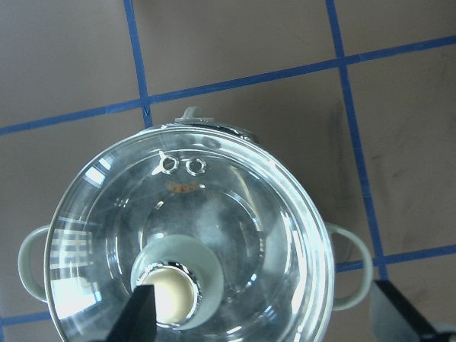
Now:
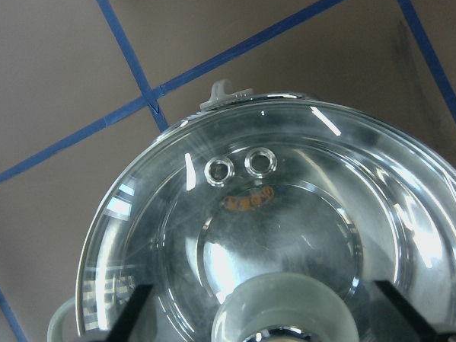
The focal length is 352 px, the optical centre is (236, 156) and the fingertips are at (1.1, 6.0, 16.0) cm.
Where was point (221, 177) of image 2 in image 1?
[169, 168]
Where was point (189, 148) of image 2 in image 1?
[156, 145]
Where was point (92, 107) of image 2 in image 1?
[99, 96]
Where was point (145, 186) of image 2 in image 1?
[120, 162]
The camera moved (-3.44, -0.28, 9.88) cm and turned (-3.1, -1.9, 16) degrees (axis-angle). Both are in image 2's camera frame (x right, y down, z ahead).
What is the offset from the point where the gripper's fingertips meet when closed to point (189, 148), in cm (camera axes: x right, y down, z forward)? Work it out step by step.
Same point in image 1: (156, 145)
Lens distortion: small
Corrected for the turn = (156, 145) rotated by (3.1, 1.9, -16) degrees = (165, 147)
Shift in x = 165 - 189 = -24 px
Pixels from centre = 165 - 236 = -71 px
Depth = (focal length · move right - pixels from centre · move ahead) / shift = (352 · (-3.44) - (-71) · 9.88) / (-24) = (-1210.88 - (-701.48)) / (-24) = -509.4 / (-24) = 21.2 cm
Right of the camera = (x - centre x) · depth / focal length = (189 - 236) · 21.2 / 352 = -2.8 cm
Down from the camera = (y - centre y) · depth / focal length = (148 - 156) · 21.2 / 352 = -0.5 cm
From the fingertips = (right, down, depth) - fingertips = (-2.8, -0.5, 21.2) - (1.1, 6.0, 16.0) = (-3.9, -6.5, 5.2) cm
If I closed now, would that point be between the fingertips? no
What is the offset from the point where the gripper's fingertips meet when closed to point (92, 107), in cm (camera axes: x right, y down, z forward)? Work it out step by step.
Same point in image 1: (99, 96)
Lens distortion: small
Corrected for the turn = (99, 96) rotated by (3.1, 1.9, -16) degrees = (97, 116)
Shift in y = 116 - 107 = 9 px, too small to triangulate
Estimated depth ≈ 34.2 cm
Right of the camera = (x - centre x) · depth / focal length = (92 - 236) · 34.2 / 352 = -14.0 cm
Down from the camera = (y - centre y) · depth / focal length = (107 - 156) · 34.2 / 352 = -4.8 cm
From the fingertips = (right, down, depth) - fingertips = (-14.0, -4.8, 34.2) - (1.1, 6.0, 16.0) = (-15.1, -10.8, 18.2) cm
If I closed now, would that point be between the fingertips? no
